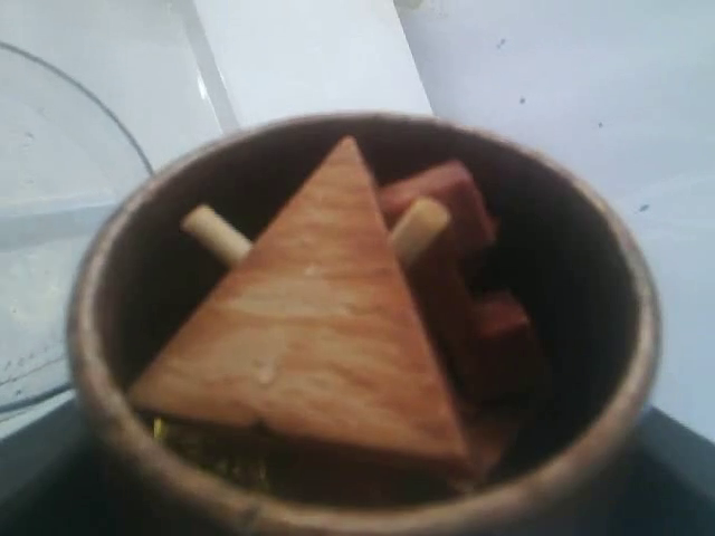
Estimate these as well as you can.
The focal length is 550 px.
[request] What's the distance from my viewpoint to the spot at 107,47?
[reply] 14.4 inches
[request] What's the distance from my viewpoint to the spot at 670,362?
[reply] 22.2 inches
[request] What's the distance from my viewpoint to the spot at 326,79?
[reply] 21.8 inches
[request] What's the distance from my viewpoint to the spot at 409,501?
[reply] 2.5 inches
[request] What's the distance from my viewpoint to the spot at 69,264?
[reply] 11.6 inches
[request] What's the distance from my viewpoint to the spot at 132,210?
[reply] 3.2 inches
